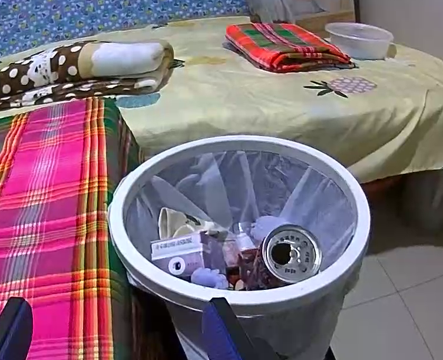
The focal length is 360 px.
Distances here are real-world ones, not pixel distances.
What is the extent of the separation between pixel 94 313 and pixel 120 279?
0.151 ft

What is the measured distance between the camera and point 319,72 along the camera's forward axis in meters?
0.877

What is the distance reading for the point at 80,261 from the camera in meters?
0.269

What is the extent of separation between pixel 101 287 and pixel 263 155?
0.249 m

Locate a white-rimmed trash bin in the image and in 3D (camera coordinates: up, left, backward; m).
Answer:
(241, 146), at (0.038, -0.024, -0.426)

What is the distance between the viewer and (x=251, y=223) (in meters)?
0.467

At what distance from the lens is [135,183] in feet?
1.175

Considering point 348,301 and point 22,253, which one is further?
point 348,301

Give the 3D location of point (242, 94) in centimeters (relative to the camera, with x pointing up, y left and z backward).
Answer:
(17.6, -5.1, -75.2)

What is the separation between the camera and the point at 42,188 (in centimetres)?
36.0

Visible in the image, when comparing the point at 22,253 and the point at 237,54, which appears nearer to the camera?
the point at 22,253

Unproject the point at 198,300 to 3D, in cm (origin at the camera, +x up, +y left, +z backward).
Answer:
(-8.0, 1.3, -23.5)

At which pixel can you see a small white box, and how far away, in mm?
[176, 248], 308 mm

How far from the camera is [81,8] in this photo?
1.313 m

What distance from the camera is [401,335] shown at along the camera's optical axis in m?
0.737

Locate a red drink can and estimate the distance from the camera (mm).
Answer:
[291,253], 265 mm

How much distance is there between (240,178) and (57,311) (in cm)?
27.2

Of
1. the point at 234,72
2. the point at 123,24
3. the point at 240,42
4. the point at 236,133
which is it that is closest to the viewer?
the point at 236,133

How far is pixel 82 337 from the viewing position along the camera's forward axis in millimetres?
209

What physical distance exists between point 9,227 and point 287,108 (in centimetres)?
54.9
